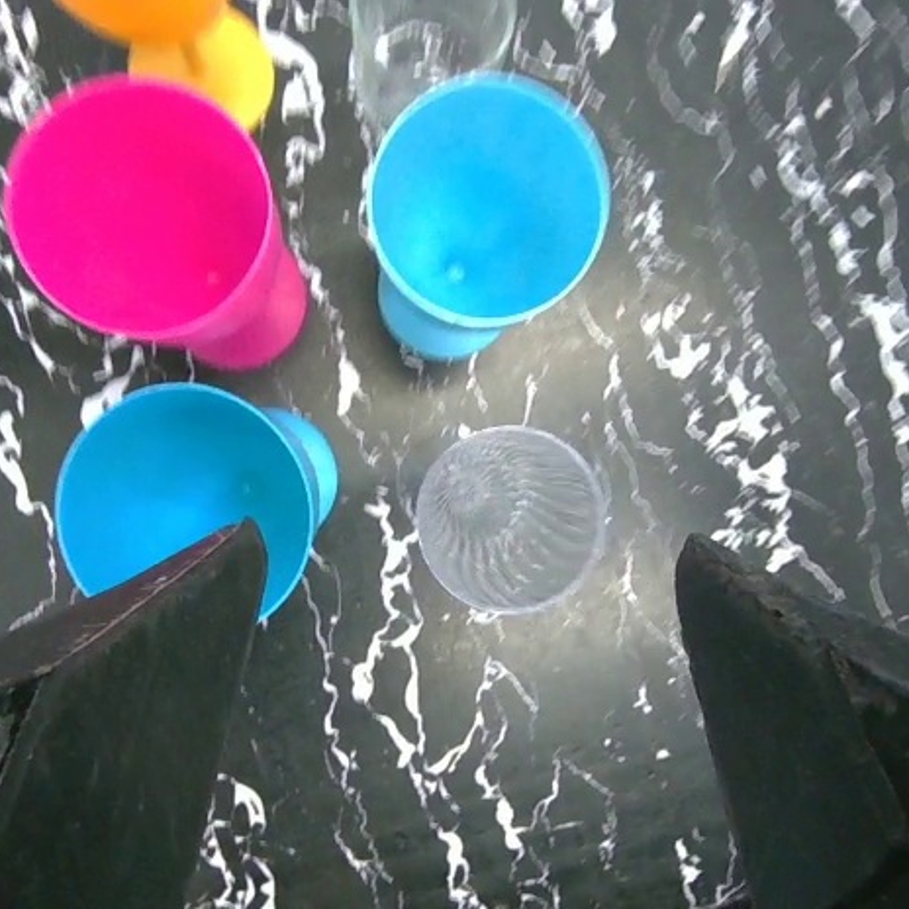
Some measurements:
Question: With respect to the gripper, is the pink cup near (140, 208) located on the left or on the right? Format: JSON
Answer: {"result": "left"}

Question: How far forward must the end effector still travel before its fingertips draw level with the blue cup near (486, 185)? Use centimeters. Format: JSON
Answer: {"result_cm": 20.9}

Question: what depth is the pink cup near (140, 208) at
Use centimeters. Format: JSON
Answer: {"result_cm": 30.5}

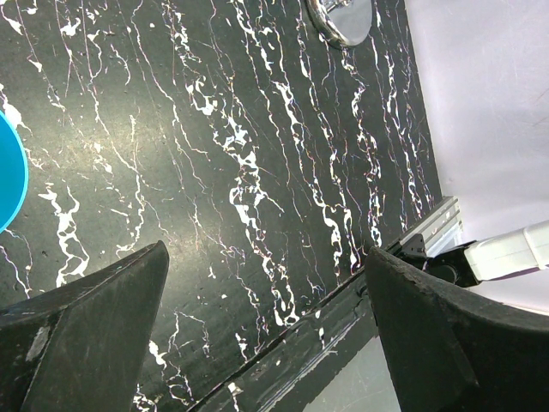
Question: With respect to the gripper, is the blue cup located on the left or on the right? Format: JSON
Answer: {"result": "left"}

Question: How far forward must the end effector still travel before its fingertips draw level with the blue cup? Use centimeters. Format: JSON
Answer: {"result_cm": 10.9}

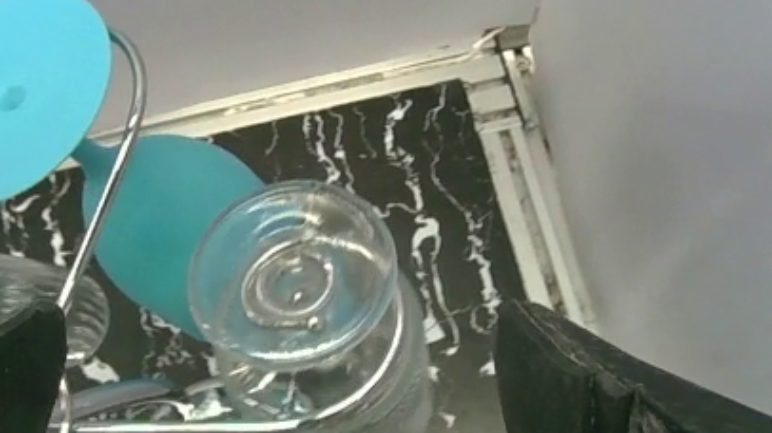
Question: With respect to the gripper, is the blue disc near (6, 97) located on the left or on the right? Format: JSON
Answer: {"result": "left"}

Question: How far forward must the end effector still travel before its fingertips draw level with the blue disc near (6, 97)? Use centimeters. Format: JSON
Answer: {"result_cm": 9.8}

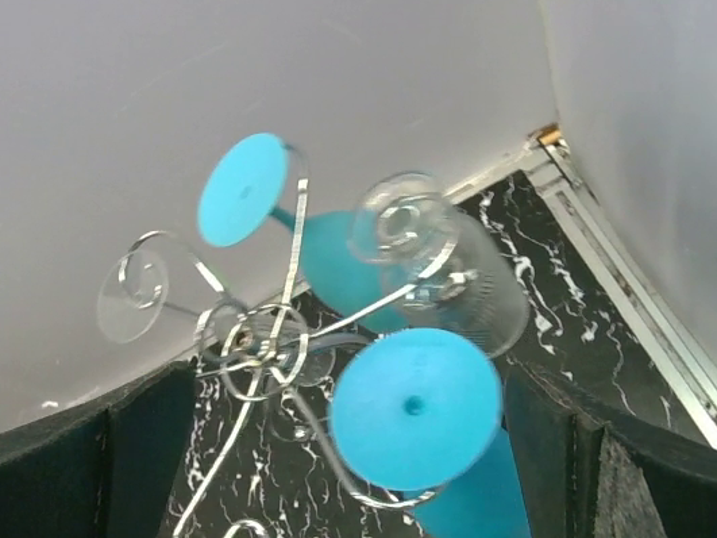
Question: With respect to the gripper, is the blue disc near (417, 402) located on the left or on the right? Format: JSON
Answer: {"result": "right"}

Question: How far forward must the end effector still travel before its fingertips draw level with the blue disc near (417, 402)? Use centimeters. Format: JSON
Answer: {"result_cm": 3.6}

